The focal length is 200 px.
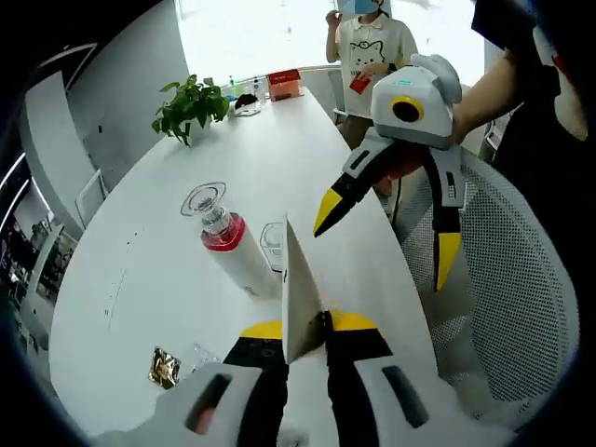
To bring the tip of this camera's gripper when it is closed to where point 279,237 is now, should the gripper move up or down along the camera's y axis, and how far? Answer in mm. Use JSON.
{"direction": "up", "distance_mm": 38}

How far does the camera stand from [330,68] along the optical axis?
5.699 feet

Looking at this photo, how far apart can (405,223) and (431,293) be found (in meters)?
0.125

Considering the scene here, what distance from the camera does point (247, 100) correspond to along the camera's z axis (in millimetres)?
1202

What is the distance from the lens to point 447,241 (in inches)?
5.17

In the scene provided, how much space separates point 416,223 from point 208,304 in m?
0.351

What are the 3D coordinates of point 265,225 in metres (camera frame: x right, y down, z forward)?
(-0.065, 0.005, 0.348)

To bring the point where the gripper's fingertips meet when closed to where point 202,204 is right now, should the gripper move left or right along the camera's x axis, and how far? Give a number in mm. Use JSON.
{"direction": "left", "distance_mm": 77}

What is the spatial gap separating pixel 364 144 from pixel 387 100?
0.067m

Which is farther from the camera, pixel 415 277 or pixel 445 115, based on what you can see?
pixel 415 277

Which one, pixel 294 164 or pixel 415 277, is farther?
pixel 294 164

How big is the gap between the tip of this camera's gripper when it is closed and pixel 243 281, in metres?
0.106

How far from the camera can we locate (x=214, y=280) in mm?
281

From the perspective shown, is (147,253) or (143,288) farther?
(147,253)

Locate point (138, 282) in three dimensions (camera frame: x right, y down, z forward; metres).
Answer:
(-0.338, 0.123, 0.286)

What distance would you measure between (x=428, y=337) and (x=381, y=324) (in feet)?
0.232

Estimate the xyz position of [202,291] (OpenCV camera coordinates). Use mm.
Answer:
(-157, 109, 268)

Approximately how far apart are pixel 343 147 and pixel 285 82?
0.927 meters

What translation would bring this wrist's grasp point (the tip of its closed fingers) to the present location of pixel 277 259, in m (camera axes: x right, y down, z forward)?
(-0.020, -0.018, 0.049)

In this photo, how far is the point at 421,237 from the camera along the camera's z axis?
0.276 meters

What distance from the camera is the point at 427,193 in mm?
253

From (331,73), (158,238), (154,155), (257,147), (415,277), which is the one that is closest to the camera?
(415,277)

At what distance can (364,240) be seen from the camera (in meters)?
0.298

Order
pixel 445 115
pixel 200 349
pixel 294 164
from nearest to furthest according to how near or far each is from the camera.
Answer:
pixel 445 115
pixel 200 349
pixel 294 164

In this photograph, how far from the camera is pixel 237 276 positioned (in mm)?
197

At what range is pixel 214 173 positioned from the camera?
1.697 ft

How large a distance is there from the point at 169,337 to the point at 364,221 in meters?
0.376
